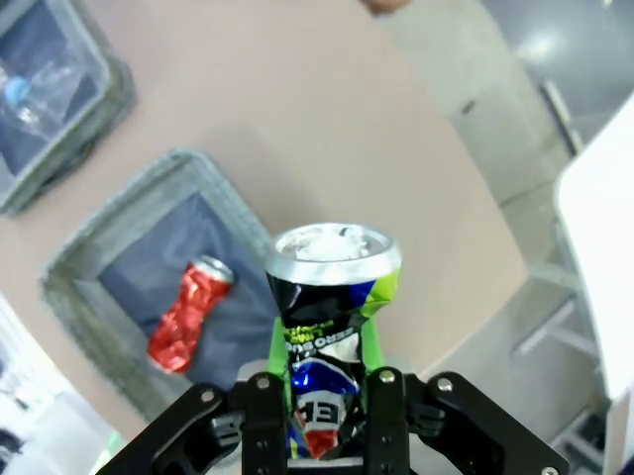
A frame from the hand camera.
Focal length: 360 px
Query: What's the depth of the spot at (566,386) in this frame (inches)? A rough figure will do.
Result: 69in.
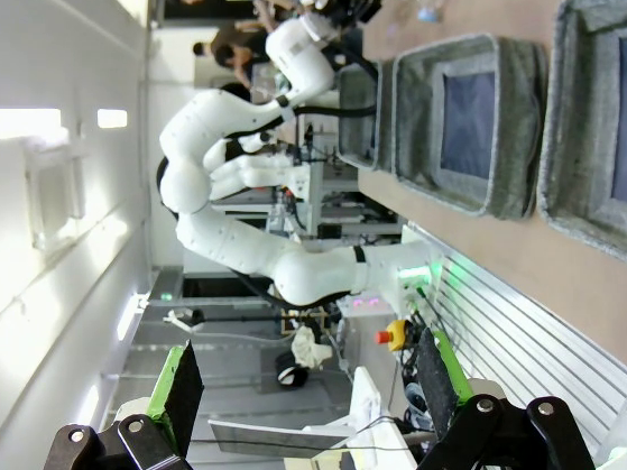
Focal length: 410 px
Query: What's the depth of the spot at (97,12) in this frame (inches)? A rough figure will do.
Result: 139in.
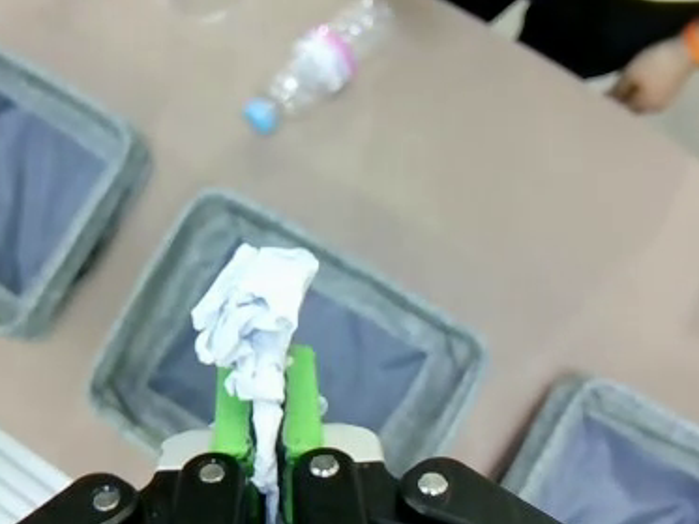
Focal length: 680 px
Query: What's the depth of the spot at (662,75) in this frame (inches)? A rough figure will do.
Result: 27in.
